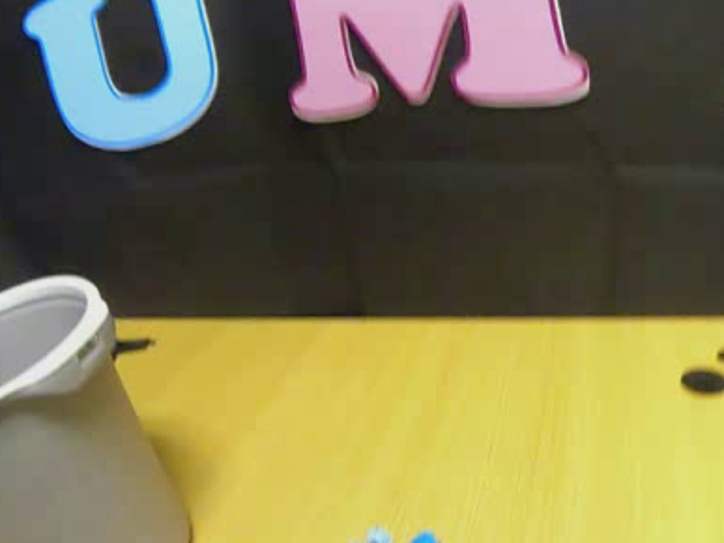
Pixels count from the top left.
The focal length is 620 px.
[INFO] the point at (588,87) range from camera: 52.9 centimeters.
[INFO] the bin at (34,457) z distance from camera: 28.4 centimeters.
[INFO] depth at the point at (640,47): 49.7 centimeters.
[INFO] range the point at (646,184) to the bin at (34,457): 57.0 centimeters.
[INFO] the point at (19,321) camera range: 41.1 centimeters.
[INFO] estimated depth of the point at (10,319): 41.0 centimeters.
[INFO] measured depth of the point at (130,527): 34.2 centimeters.
